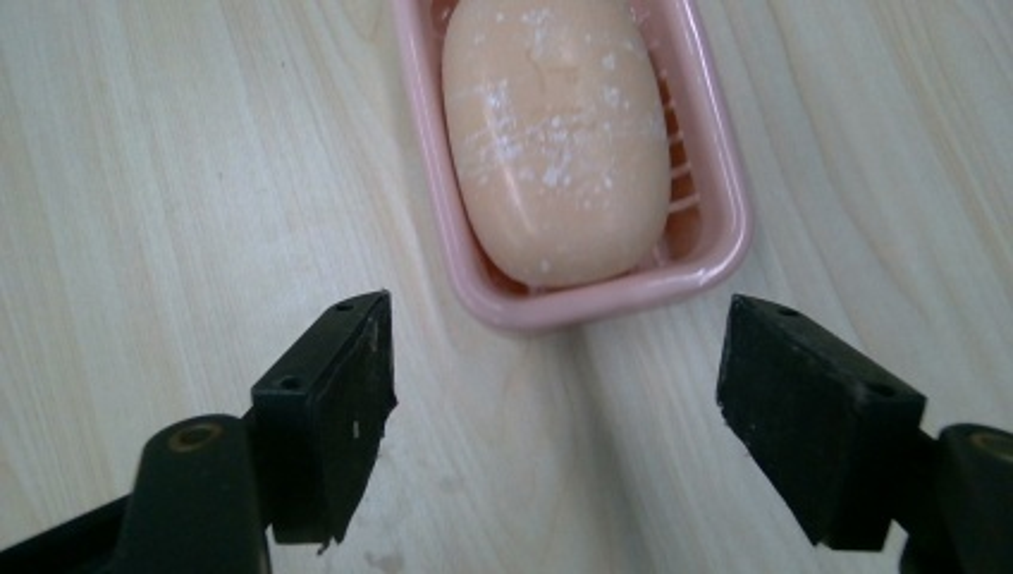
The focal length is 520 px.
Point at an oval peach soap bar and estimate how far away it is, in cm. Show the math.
Position in the image: (550, 84)
Endpoints: (453, 151), (663, 124)
Apparent size = √((663 - 453)² + (151 - 124)²) = 212 px
Real size ≈ 5.5 cm
Depth = focal length × real size / apparent size = 520 × 5.5 / 212 = 13.5 cm
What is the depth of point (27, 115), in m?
0.187
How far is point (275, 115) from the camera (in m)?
0.182
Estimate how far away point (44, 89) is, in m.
0.188
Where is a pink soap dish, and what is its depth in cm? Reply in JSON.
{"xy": [698, 254], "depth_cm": 13.5}
